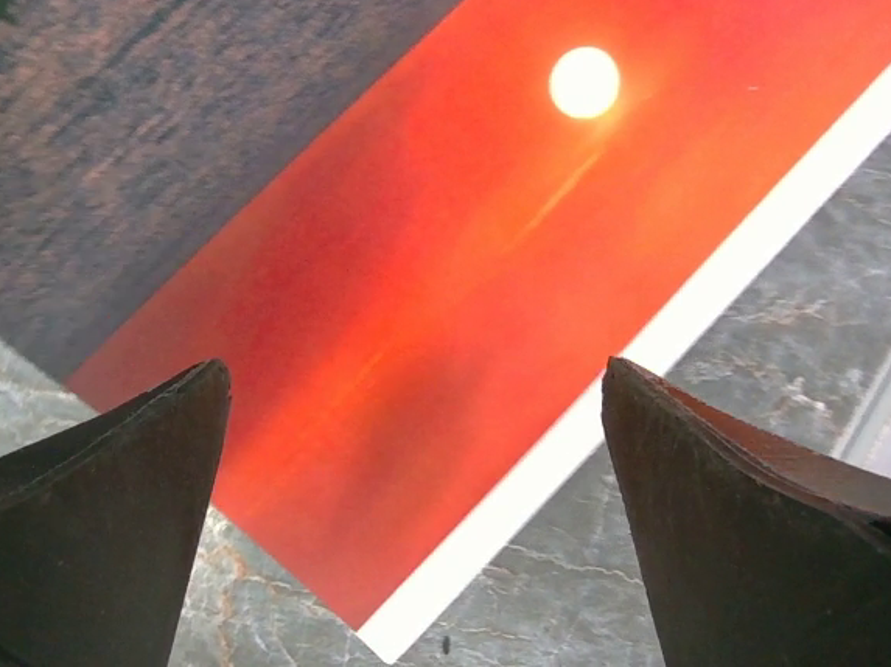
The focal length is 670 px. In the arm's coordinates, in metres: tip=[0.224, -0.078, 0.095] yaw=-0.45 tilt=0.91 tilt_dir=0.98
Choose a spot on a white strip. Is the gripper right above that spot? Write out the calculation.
White strip: at (762, 235)
Going straight down, the gripper lands at: (373, 348)
Offset right in the image ≈ 0.149 m
Offset up in the image ≈ 0.042 m
Image right, in the arm's axes = (cos(yaw), sin(yaw)) = (cos(-0.45), sin(-0.45)) = (0.900, -0.435)
Image up, in the arm's axes = (-sin(yaw), cos(yaw)) = (0.435, 0.900)
Move = offset right · image right + offset up · image up = 0.149 · (0.900, -0.435) + 0.042 · (0.435, 0.900) = (0.152, -0.027) m
Goal = tip + move = (0.224, -0.078) + (0.152, -0.027) = (0.376, -0.105) m
Distance to move = √(0.152² + (-0.027)²) = 0.154 m
Lined up (within 0.02 m)? 0.154 ≥ 0.02, so no
